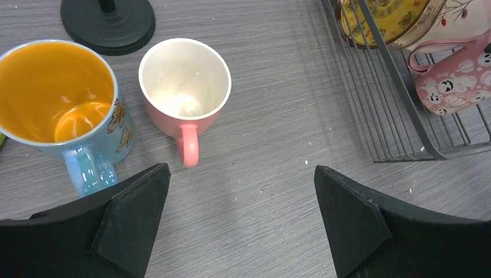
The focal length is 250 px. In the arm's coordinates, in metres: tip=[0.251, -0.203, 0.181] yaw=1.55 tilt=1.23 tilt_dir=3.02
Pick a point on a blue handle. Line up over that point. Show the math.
Blue handle: at (91, 171)
Spot straight below the gripper: (202, 199)
Gap right in the image ~ -0.097 m
Gap up in the image ~ 0.007 m
Image right, in the arm's axes = (cos(yaw), sin(yaw)) = (cos(1.55), sin(1.55)) = (0.021, 1.000)
Image up, in the arm's axes = (-sin(yaw), cos(yaw)) = (-1.000, 0.021)
Move = gap right * image right + gap up * image up = -0.097 * (0.021, 1.000) + 0.007 * (-1.000, 0.021) = (-0.009, -0.097) m
Target = tip + move = (0.251, -0.203) + (-0.009, -0.097) = (0.242, -0.300) m
Length of the move = sqrt((-0.009)**2 + (-0.097)**2) = 0.097 m
Lined up already (within 0.02 m)? 0.097 >= 0.02, so no
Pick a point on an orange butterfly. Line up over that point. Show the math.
Orange butterfly: at (118, 118)
Spot straight below the gripper: (202, 199)
Gap right in the image ~ -0.085 m
Gap up in the image ~ 0.052 m
Image right, in the arm's axes = (cos(yaw), sin(yaw)) = (cos(1.55), sin(1.55)) = (0.021, 1.000)
Image up, in the arm's axes = (-sin(yaw), cos(yaw)) = (-1.000, 0.021)
Move = gap right * image right + gap up * image up = -0.085 * (0.021, 1.000) + 0.052 * (-1.000, 0.021) = (-0.054, -0.084) m
Target = tip + move = (0.251, -0.203) + (-0.054, -0.084) = (0.197, -0.287) m
Length of the move = sqrt((-0.054)**2 + (-0.084)**2) = 0.100 m
Lined up already (within 0.02 m)? 0.100 >= 0.02, so no
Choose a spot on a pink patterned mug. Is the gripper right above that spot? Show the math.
Pink patterned mug: at (454, 80)
Spot straight below the gripper: (202, 199)
Gap right in the image ~ 0.347 m
Gap up in the image ~ 0.172 m
Image right, in the arm's axes = (cos(yaw), sin(yaw)) = (cos(1.55), sin(1.55)) = (0.021, 1.000)
Image up, in the arm's axes = (-sin(yaw), cos(yaw)) = (-1.000, 0.021)
Move = gap right * image right + gap up * image up = 0.347 * (0.021, 1.000) + 0.172 * (-1.000, 0.021) = (-0.165, 0.351) m
Target = tip + move = (0.251, -0.203) + (-0.165, 0.351) = (0.086, 0.148) m
Length of the move = sqrt((-0.165)**2 + 0.351**2) = 0.388 m
Lined up (within 0.02 m)? 0.388 >= 0.02, so no
